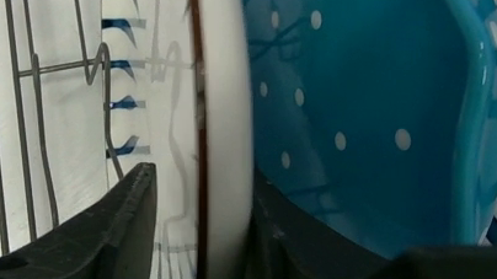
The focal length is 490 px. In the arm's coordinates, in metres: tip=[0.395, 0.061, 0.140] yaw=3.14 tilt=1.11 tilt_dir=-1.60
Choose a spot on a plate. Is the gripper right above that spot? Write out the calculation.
Plate: pixel (203, 137)
Where the gripper would land: (195, 175)
Gap right in the picture ≈ 0.000 m
Gap up in the picture ≈ 0.002 m
Picture right, in the arm's axes = (cos(yaw), sin(yaw)) = (cos(3.14), sin(3.14)) = (-1.000, 0.002)
Picture up, in the arm's axes = (-sin(yaw), cos(yaw)) = (-0.002, -1.000)
Move = gap right × picture right + gap up × picture up = 0.000 × (-1.000, 0.002) + 0.002 × (-0.002, -1.000) = (0.000, -0.002) m
Target = tip + move = (0.395, 0.061) + (0.000, -0.002) = (0.395, 0.059) m
Distance to move = √(0.000² + (-0.002)²) = 0.002 m
Lined up (within 0.02 m)? 0.002 < 0.02, so yes
